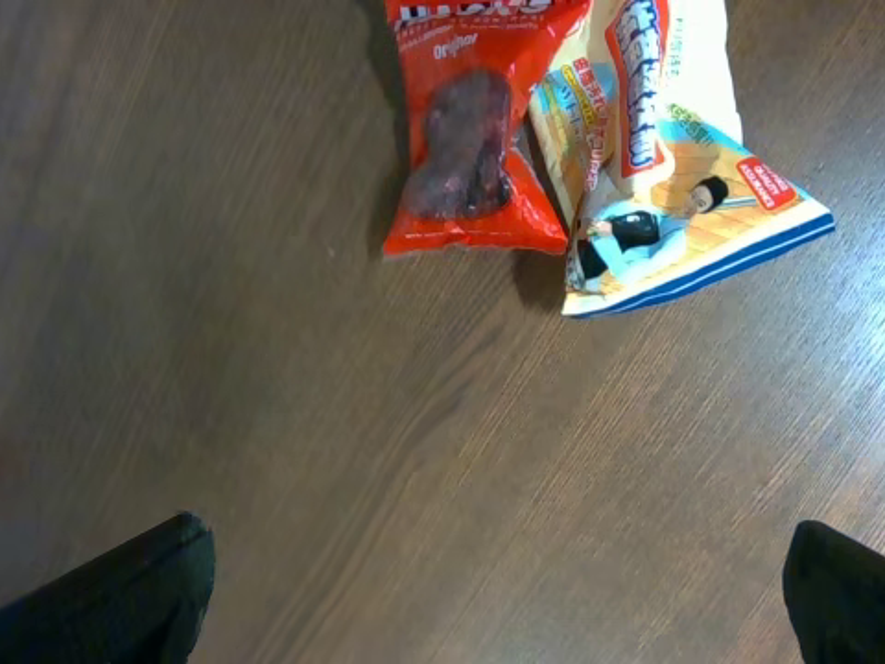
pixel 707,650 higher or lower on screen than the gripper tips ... lower
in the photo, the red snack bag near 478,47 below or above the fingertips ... above
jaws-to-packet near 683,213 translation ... 8.9 cm to the right, 0.3 cm up, 21.6 cm forward
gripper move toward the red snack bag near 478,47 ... 1.0 cm to the left, 7.6 cm up, 24.8 cm forward
